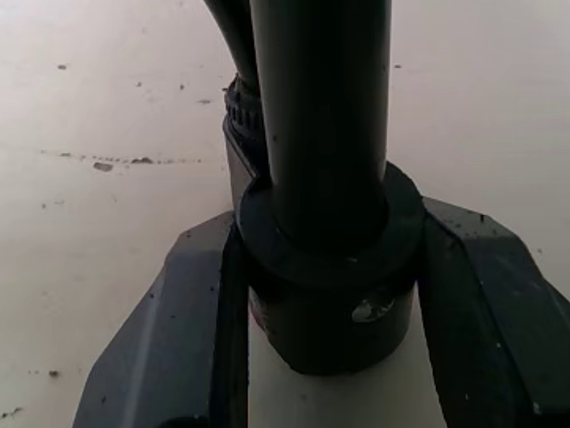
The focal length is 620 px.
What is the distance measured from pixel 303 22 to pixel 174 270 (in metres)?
0.03

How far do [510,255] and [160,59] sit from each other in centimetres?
10.9

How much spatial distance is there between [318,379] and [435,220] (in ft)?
0.11

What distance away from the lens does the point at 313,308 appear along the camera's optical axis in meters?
0.08

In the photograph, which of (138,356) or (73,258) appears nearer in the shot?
(138,356)

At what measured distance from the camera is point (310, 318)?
3.39 inches

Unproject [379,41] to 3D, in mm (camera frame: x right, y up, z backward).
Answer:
(11, 19, -69)

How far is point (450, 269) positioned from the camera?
79mm

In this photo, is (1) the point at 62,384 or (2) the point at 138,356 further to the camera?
(1) the point at 62,384

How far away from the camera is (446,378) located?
0.08 metres

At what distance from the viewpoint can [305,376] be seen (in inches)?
3.99

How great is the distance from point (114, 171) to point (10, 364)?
44 mm

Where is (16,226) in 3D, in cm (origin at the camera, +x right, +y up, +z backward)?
(-5.2, -0.2, -12.0)

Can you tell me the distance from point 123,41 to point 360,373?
10.7 cm

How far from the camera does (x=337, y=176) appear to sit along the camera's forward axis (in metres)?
0.08

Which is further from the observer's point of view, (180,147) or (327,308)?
(180,147)

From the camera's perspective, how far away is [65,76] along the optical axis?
150 millimetres

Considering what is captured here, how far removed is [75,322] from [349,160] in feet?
0.19

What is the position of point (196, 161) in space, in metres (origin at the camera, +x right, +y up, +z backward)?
(-0.019, 0.011, -0.132)

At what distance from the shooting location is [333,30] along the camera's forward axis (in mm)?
65

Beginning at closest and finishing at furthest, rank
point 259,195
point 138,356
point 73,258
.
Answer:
point 138,356
point 259,195
point 73,258

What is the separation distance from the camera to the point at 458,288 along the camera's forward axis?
75 millimetres

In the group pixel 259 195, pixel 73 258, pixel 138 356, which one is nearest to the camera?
pixel 138 356
